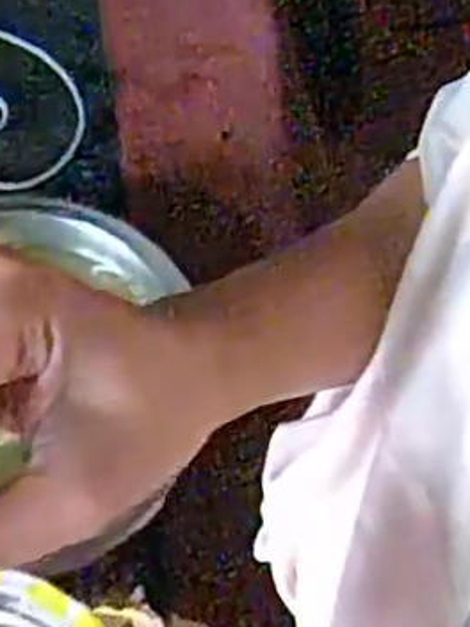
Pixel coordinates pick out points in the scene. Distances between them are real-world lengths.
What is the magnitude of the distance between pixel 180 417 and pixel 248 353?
2.7cm

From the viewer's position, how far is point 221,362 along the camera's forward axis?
274 mm

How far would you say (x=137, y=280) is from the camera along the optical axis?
2.088 ft

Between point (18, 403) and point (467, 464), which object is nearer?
point (18, 403)

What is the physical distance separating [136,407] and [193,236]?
1.605ft

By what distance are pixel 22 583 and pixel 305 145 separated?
591 mm

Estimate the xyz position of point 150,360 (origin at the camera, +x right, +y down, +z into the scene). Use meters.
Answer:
(-0.021, 0.011, 0.254)

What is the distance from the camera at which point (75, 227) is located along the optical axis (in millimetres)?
624

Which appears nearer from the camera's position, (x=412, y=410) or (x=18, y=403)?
(x=18, y=403)

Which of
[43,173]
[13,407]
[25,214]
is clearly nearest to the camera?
[13,407]

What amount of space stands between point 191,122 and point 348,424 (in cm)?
44.2

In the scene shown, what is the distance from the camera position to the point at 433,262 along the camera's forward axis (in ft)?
1.041

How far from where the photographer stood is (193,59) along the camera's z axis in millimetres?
788

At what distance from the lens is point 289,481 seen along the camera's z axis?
38.2cm

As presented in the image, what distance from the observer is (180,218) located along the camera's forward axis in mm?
731

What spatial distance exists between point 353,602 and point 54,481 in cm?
13.7

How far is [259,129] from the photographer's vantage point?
768 millimetres

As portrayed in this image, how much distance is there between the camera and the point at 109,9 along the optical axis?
792 mm

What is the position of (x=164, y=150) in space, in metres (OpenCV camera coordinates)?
(-0.051, -0.118, 0.739)

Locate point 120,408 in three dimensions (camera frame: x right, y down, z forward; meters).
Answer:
(-0.027, 0.022, 0.247)

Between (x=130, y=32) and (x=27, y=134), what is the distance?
0.125m

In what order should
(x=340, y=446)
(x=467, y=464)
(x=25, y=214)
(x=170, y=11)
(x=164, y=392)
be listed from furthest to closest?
(x=170, y=11)
(x=25, y=214)
(x=340, y=446)
(x=467, y=464)
(x=164, y=392)

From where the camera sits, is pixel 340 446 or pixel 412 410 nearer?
pixel 412 410
